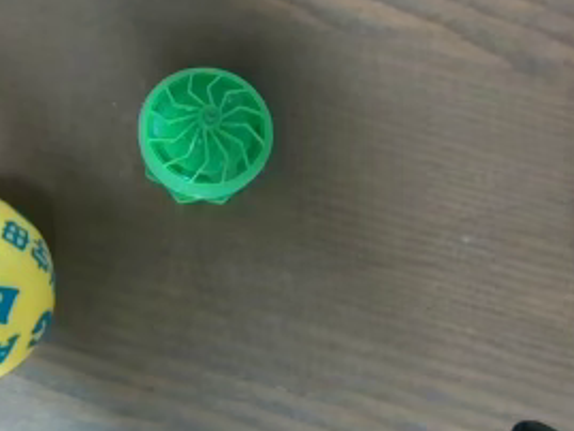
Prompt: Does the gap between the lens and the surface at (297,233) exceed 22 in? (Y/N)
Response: N

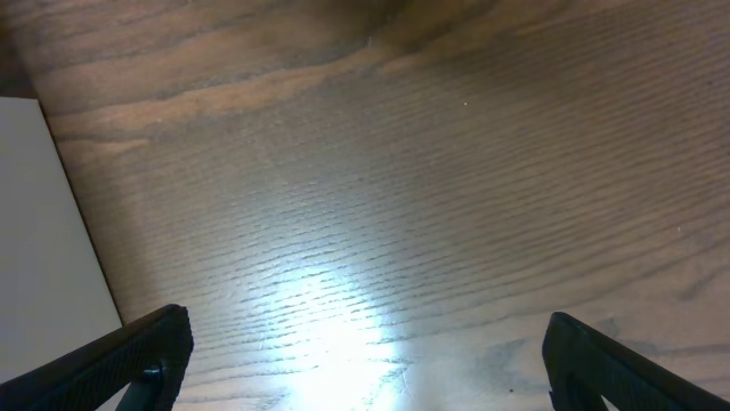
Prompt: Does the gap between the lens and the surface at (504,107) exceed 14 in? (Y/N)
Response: N

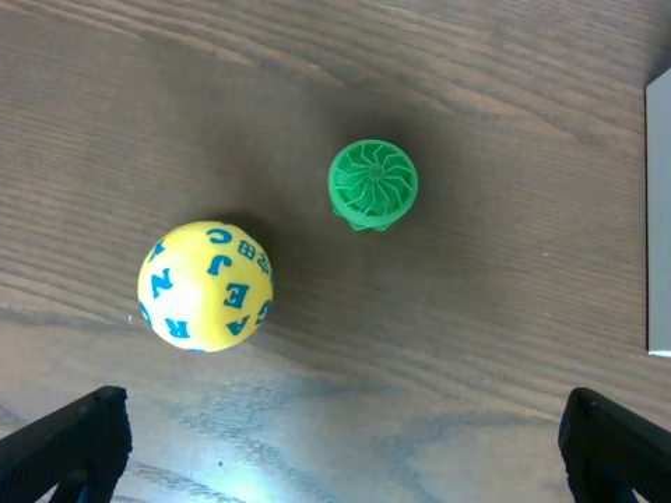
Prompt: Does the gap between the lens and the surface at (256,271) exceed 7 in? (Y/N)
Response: Y

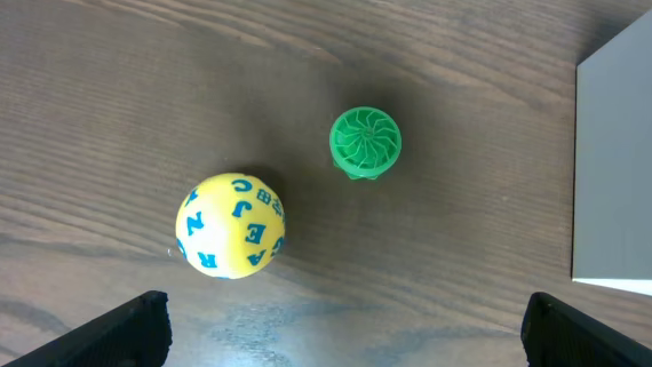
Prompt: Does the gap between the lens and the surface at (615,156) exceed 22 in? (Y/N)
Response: N

